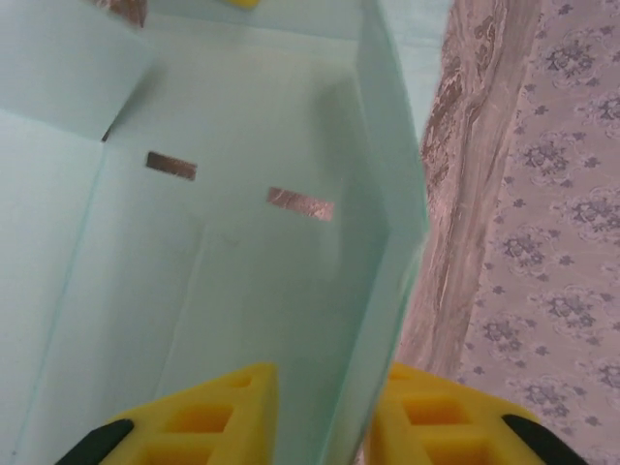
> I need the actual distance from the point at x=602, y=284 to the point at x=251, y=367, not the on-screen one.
around 482 millimeters
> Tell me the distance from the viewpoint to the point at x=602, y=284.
around 424 millimeters
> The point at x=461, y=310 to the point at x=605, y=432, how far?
around 205 millimeters
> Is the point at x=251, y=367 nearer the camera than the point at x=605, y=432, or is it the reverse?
the point at x=251, y=367
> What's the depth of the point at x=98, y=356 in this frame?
around 138 millimeters
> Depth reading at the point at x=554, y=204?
around 453 millimeters
